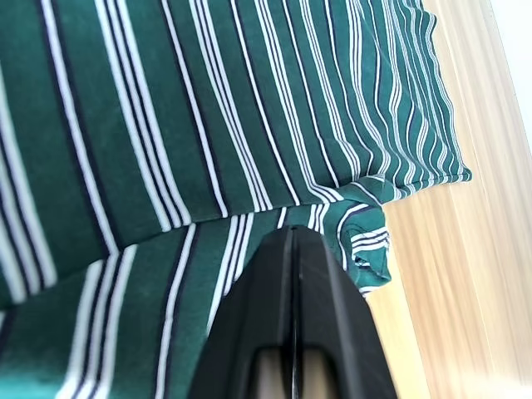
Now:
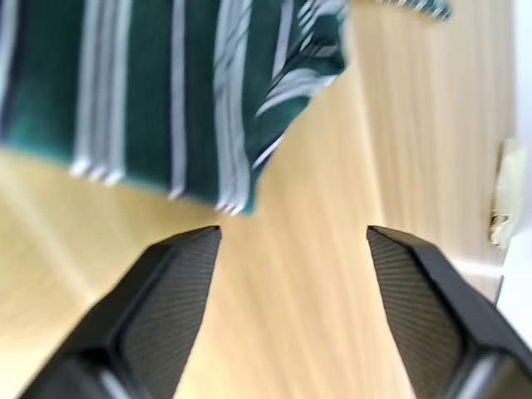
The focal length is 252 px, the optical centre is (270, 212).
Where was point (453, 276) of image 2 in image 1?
on the gripper
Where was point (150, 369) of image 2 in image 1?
on the gripper
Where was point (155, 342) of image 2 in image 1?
on the gripper
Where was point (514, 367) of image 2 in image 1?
on the gripper
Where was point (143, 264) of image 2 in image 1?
on the gripper
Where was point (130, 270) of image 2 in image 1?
on the gripper
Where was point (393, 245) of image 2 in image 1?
on the gripper
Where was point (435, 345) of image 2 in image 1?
on the gripper
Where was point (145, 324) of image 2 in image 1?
on the gripper
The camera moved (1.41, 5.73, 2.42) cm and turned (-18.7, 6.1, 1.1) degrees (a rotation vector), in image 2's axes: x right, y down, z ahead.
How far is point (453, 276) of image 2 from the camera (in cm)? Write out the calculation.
Match in image 1: it moves with the camera, so can't triangulate
Depth ≈ 6.4 cm
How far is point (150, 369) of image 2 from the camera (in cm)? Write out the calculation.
Match in image 1: it moves with the camera, so can't triangulate
Depth ≈ 6.2 cm
